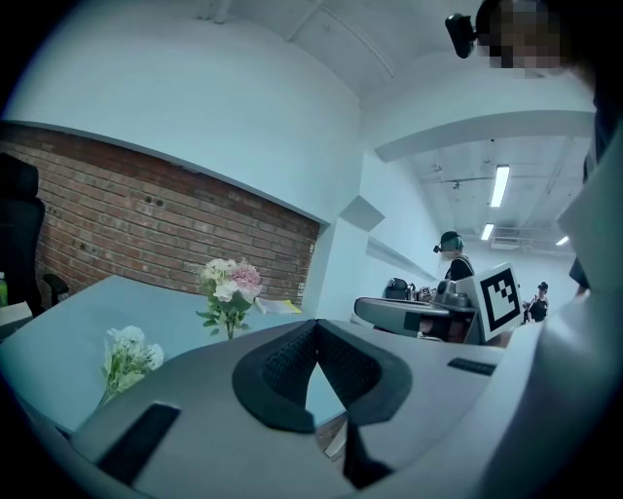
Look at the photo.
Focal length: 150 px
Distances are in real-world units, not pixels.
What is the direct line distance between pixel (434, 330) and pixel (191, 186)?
Looks like 1.1m.
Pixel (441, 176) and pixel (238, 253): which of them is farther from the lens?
Pixel (441, 176), by depth.
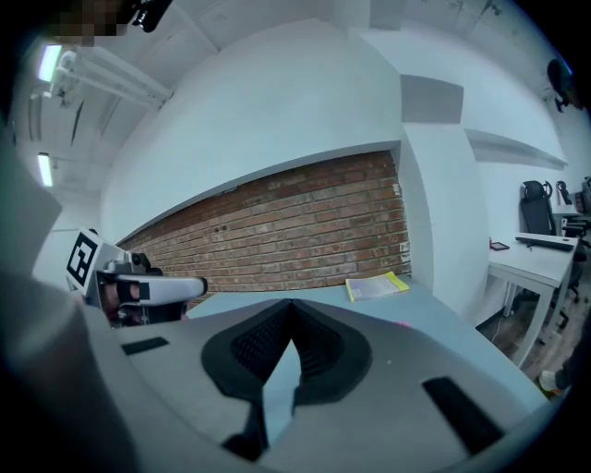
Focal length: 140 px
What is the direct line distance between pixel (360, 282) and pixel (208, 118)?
Looks like 1.4m.
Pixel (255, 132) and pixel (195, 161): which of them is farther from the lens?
Pixel (195, 161), by depth.
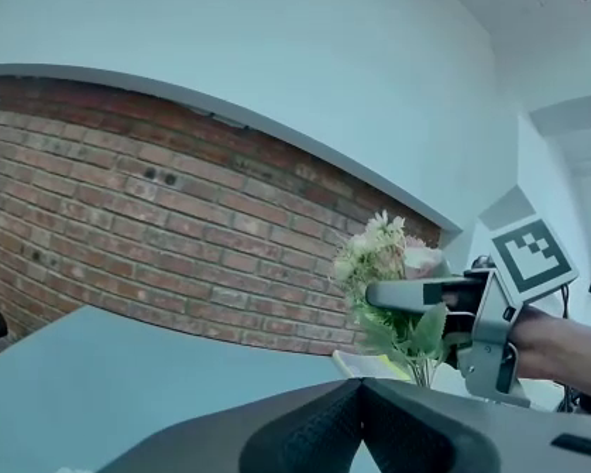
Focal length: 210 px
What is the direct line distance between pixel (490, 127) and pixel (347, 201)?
Looks like 0.8m.
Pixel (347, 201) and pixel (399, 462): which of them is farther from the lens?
Pixel (347, 201), by depth.
